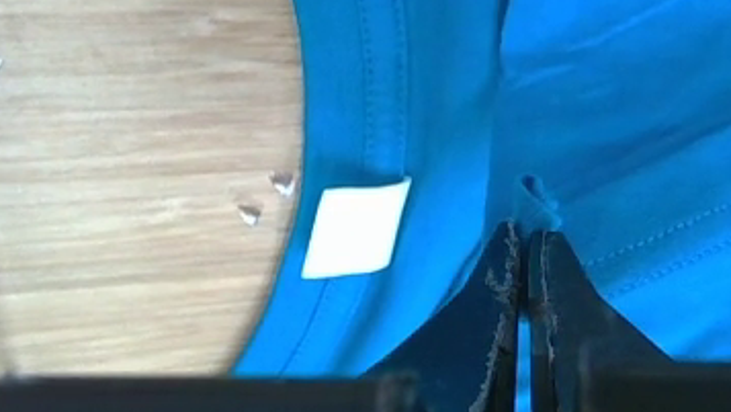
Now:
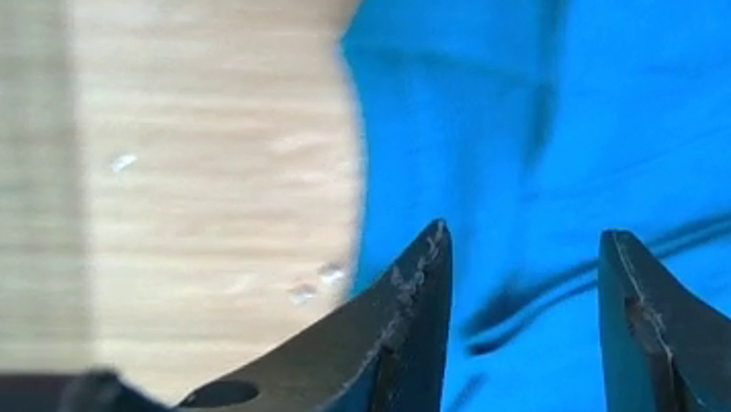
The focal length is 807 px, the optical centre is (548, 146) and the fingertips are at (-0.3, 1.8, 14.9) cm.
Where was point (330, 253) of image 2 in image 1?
[277, 161]
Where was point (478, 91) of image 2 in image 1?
out of view
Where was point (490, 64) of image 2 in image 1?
out of view
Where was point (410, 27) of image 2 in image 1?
out of view
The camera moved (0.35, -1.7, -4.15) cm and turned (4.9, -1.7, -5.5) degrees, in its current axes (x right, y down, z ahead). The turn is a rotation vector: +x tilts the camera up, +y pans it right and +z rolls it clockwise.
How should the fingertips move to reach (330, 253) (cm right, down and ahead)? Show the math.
Same point in image 1: (277, 161)
Lens distortion: small
With the camera's turn undone = (277, 161) rotated by (-4.9, 1.7, 5.5) degrees = (299, 205)
Shift in y = 205 - 253 = -48 px
Pixels from centre = 205 - 146 = 59 px
Depth = (focal length × move down - pixels from centre × move ahead) / shift = (807 × (-1.7) - 59 × (-4.15)) / (-48) = (-1371.9 - (-244.85)) / (-48) = -1127.05 / (-48) = 23.5 cm
Right of the camera = (x - centre x) × depth / focal length = (330 - 548) × 23.5 / 807 = -6.3 cm
Down from the camera = (y - centre y) × depth / focal length = (253 - 146) × 23.5 / 807 = 3.1 cm
From the fingertips = (right, down, depth) - fingertips = (-6.3, 3.1, 23.5) - (-0.3, 1.8, 14.9) = (-6.0, 1.3, 8.6) cm
Between the fingers? no
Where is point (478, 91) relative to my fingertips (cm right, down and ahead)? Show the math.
Same point in image 1: out of view, so can't triangulate
Depth ≈ 21.6 cm
Right of the camera = (x - centre x) × depth / focal length = (478 - 548) × 21.6 / 807 = -1.9 cm
Down from the camera = (y - centre y) × depth / focal length = (91 - 146) × 21.6 / 807 = -1.5 cm
From the fingertips = (right, down, depth) - fingertips = (-1.9, -1.5, 21.6) - (-0.3, 1.8, 14.9) = (-1.6, -3.3, 6.7) cm
Between the fingers? no
